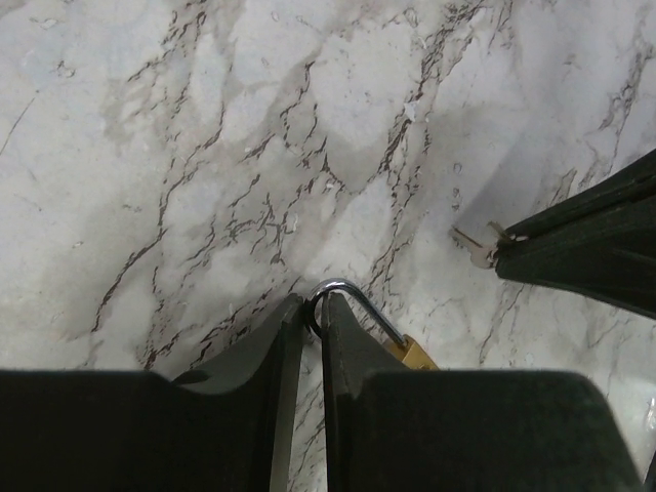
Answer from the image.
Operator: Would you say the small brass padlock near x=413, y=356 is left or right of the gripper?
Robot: To grasp the small brass padlock near x=413, y=356, the jaws have to slide right.
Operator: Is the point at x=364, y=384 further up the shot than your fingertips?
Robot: No.
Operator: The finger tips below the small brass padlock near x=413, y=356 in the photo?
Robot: No.
